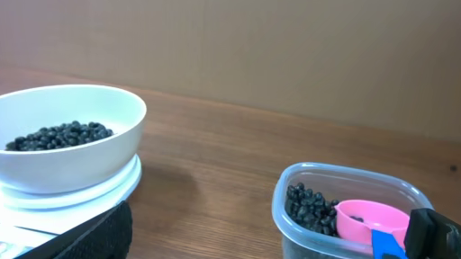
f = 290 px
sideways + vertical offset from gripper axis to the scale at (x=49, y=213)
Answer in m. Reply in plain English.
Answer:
Aligning the claw with the scale at (x=49, y=213) in the gripper frame takes 0.222 metres to the left and 0.137 metres down.
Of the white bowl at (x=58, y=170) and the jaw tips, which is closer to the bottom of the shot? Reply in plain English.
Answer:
The jaw tips are closer to the bottom edge than the white bowl at (x=58, y=170).
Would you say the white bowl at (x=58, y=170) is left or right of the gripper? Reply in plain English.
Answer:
Compared with the jaws, the white bowl at (x=58, y=170) is off to the left.
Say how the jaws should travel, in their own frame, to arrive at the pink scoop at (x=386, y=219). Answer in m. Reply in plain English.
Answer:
The hand-frame displacement from the fingertips to the pink scoop at (x=386, y=219) is 0.121 metres to the right, 0.165 metres down and 0.169 metres forward.
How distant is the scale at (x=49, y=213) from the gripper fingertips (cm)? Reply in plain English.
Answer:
The distance separating the scale at (x=49, y=213) from the fingertips is 29.9 centimetres.
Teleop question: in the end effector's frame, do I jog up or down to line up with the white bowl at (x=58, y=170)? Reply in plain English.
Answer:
To aim directly at the white bowl at (x=58, y=170), the end effector must shift, in its own frame, down.
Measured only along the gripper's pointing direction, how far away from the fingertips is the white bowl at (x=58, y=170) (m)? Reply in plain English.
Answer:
The fingertips would draw level with the white bowl at (x=58, y=170) after a forward move of 0.145 metres.
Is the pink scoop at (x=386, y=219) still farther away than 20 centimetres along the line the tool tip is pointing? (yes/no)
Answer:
No
